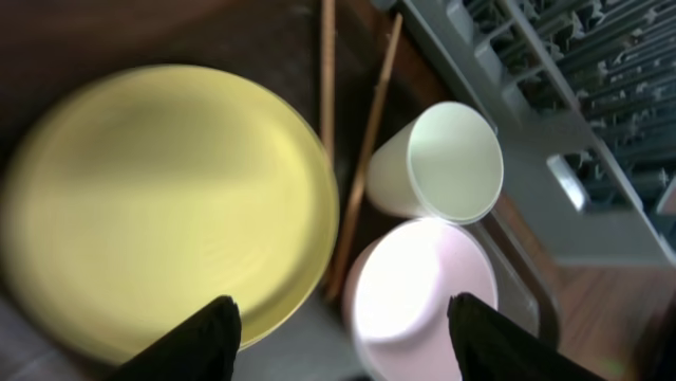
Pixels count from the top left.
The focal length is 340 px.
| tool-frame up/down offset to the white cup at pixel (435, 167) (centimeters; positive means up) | -2.7 |
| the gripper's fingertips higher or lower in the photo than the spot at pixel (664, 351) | higher |
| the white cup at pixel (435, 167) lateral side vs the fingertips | right |
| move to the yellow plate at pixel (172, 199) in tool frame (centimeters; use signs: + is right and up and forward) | (-11.3, -3.4, 13.3) |
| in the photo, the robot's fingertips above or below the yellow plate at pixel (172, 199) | below |
